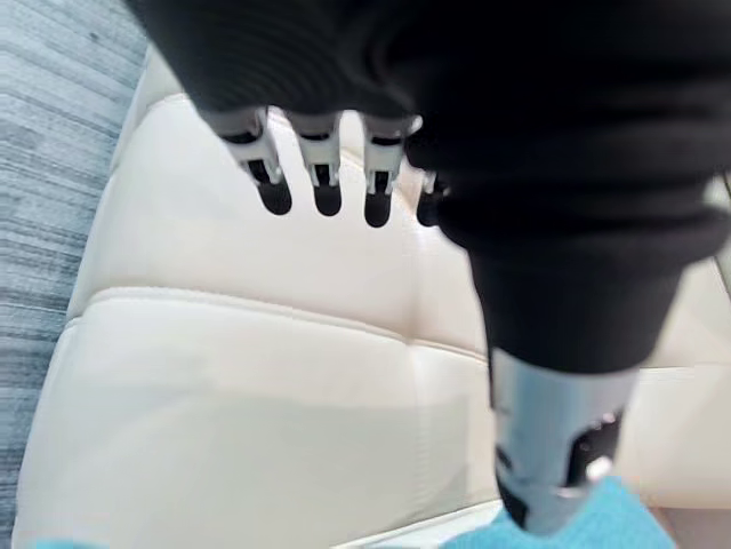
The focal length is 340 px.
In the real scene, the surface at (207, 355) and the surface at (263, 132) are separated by 6.7 in, point to point.
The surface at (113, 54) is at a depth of 22.9 in.
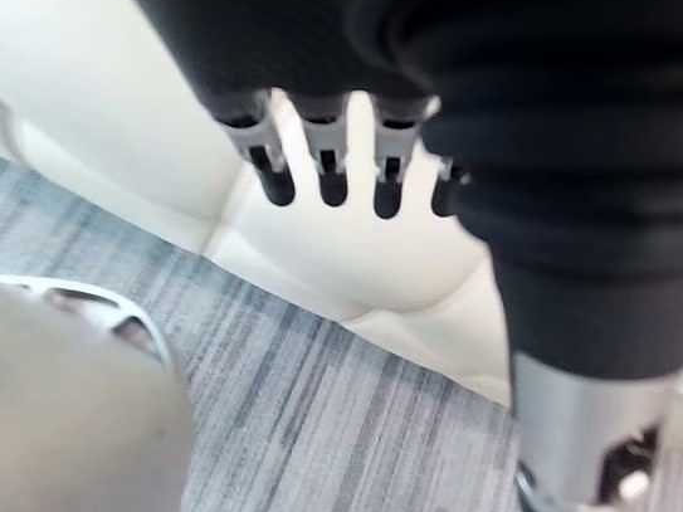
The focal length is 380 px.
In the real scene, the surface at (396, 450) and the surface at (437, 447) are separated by 3.5 in, point to point.
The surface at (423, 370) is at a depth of 27.3 in.
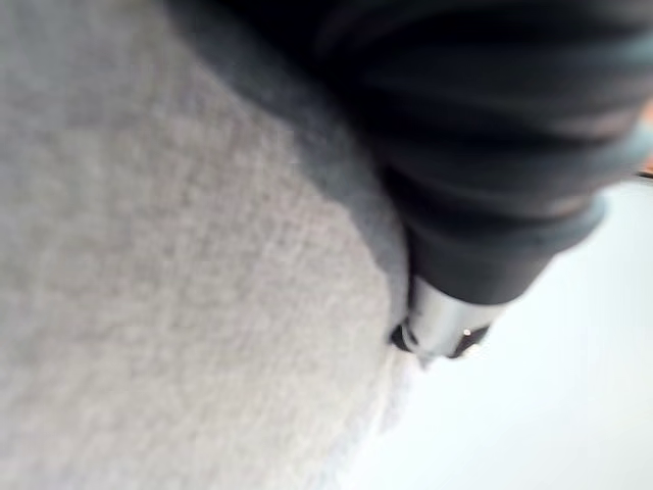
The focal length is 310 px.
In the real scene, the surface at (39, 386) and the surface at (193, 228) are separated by 1.6 in, point to point.
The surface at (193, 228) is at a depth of 2.8 in.
